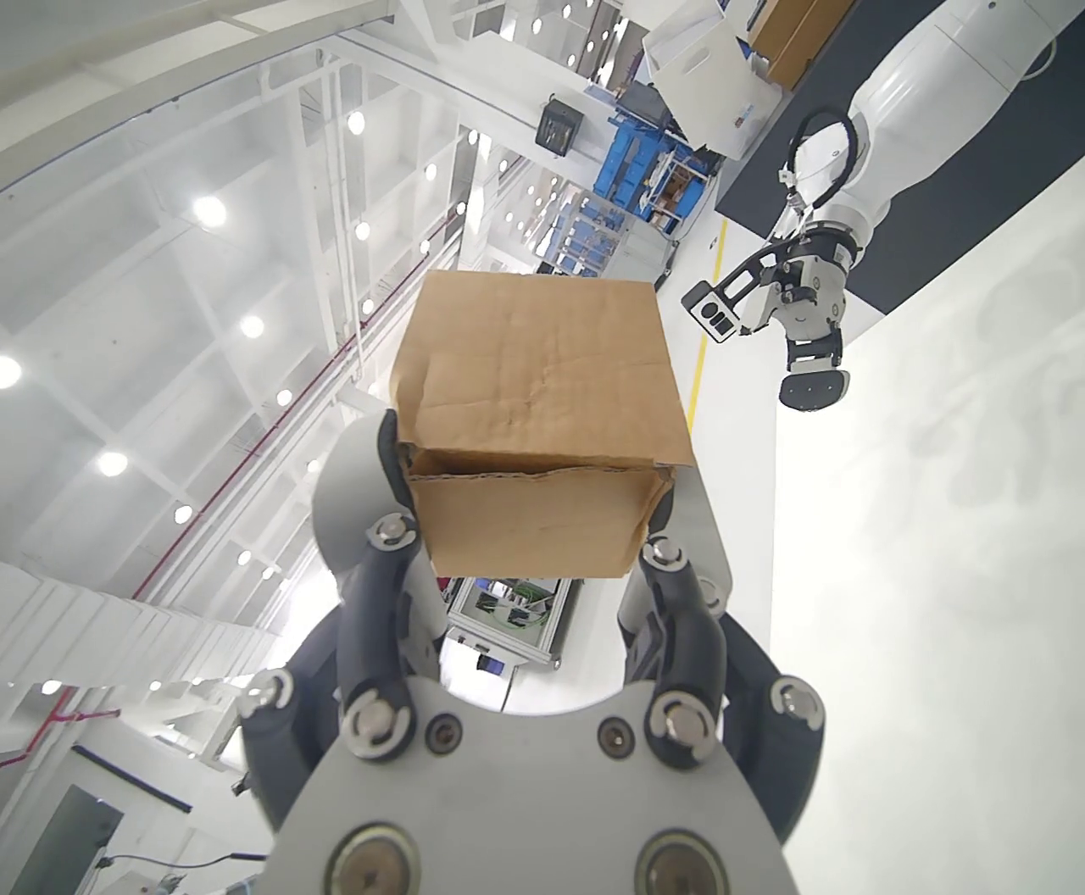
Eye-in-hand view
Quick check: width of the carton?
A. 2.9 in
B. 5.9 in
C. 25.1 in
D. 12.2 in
A.
